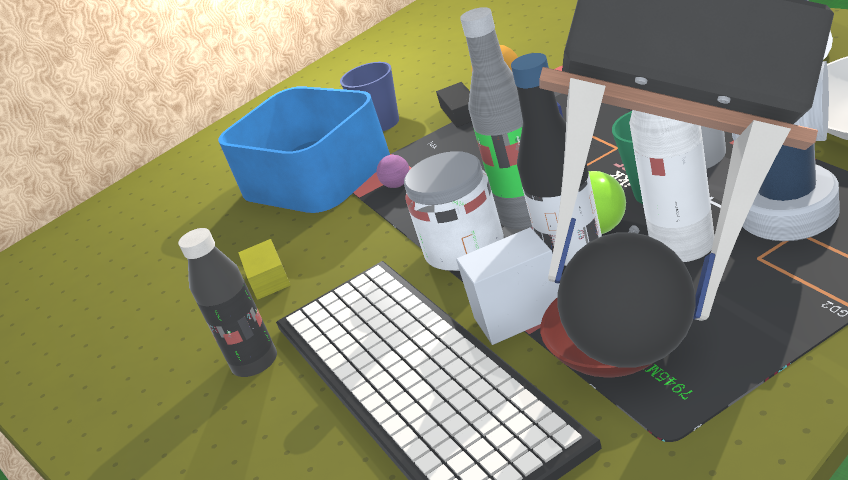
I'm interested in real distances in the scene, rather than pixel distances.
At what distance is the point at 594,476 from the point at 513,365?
0.150 metres

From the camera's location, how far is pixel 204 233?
2.854ft

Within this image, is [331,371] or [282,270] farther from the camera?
[282,270]

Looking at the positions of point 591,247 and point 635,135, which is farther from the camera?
point 635,135

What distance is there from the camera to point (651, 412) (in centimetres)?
75.0

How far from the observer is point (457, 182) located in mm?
926

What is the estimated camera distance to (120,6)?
133.1 centimetres

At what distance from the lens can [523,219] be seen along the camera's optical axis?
100.0 cm

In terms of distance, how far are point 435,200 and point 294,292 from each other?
20.6 centimetres

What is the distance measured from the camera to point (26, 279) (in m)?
1.220

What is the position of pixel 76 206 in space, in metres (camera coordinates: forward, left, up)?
(1.360, 0.495, 0.048)

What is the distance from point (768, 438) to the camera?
27.66 inches

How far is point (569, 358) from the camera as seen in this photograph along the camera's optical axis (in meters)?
0.806

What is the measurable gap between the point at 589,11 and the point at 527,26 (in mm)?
1092

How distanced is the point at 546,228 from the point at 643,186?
3.92 inches

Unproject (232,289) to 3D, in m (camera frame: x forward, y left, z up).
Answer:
(0.882, 0.177, -0.046)

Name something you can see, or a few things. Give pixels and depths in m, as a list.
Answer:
- ball (626,299): 0.373 m

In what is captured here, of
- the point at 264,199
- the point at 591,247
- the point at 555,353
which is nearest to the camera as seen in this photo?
the point at 591,247
